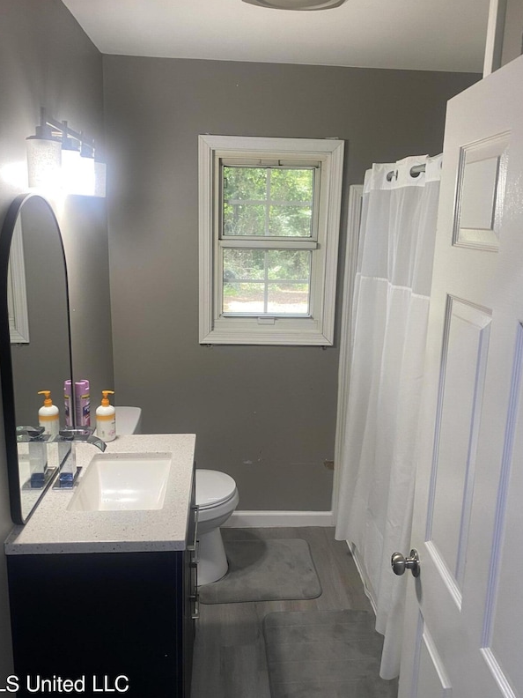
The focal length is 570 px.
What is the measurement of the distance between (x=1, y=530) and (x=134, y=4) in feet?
5.91

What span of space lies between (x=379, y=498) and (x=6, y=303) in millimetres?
1622

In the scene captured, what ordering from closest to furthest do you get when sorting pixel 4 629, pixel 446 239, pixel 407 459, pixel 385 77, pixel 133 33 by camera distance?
pixel 446 239 < pixel 4 629 < pixel 407 459 < pixel 133 33 < pixel 385 77

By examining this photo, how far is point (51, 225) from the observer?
1802mm

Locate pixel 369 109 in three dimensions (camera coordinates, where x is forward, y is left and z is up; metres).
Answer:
(2.78, -0.53, 1.18)

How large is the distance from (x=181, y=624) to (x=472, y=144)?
1377 millimetres

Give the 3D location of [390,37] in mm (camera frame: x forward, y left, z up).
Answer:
(2295, -524, 1265)

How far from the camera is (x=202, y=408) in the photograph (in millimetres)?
3021

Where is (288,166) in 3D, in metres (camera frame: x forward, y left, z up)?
(2.89, -0.14, 0.93)

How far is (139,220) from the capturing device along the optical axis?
281cm

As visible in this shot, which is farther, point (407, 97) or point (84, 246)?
point (407, 97)

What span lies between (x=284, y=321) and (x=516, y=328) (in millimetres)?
2164

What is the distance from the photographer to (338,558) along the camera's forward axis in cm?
292

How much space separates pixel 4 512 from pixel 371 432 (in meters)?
1.51

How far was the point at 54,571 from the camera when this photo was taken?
4.84 feet

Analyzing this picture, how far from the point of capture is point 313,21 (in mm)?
2136

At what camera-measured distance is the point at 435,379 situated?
1.26m

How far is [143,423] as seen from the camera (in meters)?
3.00

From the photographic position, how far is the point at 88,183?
1.92 meters

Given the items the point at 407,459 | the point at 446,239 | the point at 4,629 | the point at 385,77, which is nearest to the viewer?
the point at 446,239

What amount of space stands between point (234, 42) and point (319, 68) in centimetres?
50

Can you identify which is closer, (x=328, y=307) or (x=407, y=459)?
(x=407, y=459)

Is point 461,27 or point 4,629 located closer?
point 4,629
